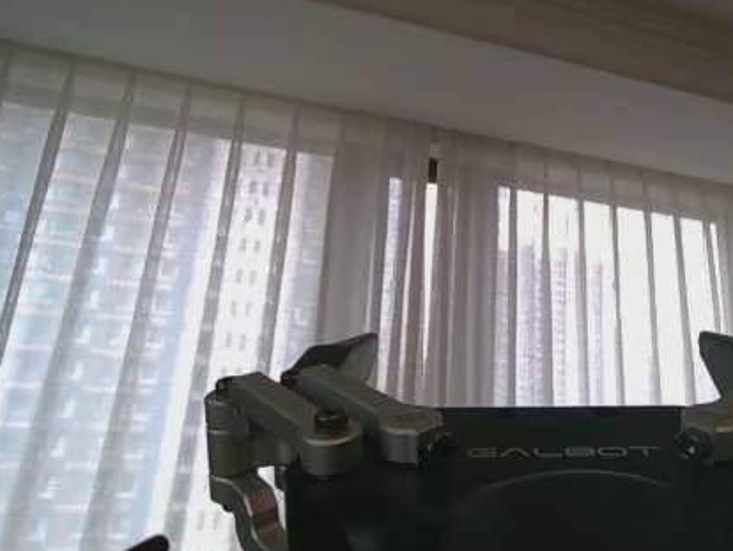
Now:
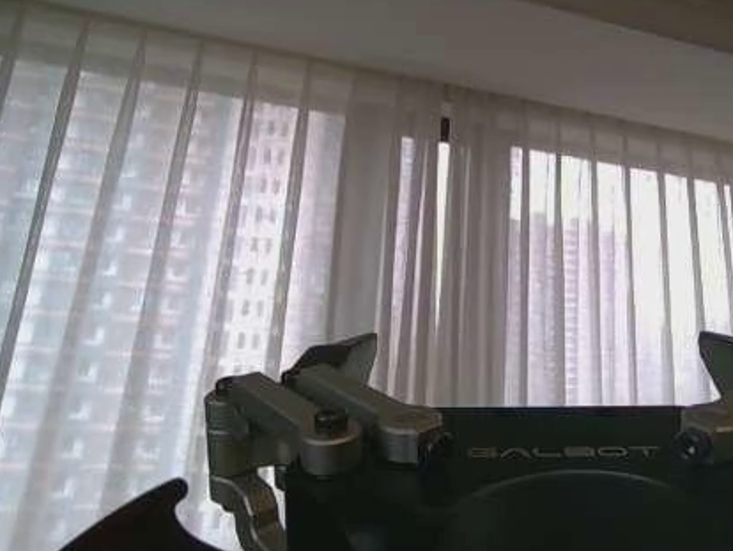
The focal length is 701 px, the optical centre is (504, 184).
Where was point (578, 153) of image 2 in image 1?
[565, 193]
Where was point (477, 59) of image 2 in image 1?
[465, 103]
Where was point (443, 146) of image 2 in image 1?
[431, 186]
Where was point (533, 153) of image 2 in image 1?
[521, 193]
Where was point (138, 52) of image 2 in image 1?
[126, 94]
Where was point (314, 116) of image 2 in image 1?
[302, 157]
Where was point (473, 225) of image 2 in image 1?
[461, 267]
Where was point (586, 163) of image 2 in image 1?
[574, 203]
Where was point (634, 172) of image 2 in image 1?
[621, 211]
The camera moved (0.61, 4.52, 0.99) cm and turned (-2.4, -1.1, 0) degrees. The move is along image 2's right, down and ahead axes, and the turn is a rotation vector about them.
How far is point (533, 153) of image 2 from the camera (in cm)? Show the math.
In image 1: (521, 193)
Lens distortion: small
Corrected for the turn = (521, 193) rotated by (2.4, 1.1, 0) degrees = (534, 164)
Shift in y = 164 - 153 = 11 px
Pixels from centre = 164 - 184 = -20 px
Depth = (focal length * move down - pixels from centre * move ahead) / shift = (701 * 4.52 - (-20) * 0.99) / 11 = (3168.52 - (-19.8)) / 11 = 3188.32 / 11 = 289.8 cm
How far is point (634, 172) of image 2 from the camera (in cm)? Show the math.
In image 1: (621, 211)
Lens distortion: small
Corrected for the turn = (621, 211) rotated by (2.4, 1.1, 0) degrees = (635, 182)
Shift in y = 182 - 172 = 10 px
Pixels from centre = 182 - 184 = -2 px
Depth = (focal length * move down - pixels from centre * move ahead) / shift = (701 * 4.52 - (-2) * 0.99) / 10 = (3168.52 - (-1.98)) / 10 = 3170.5 / 10 = 317.1 cm
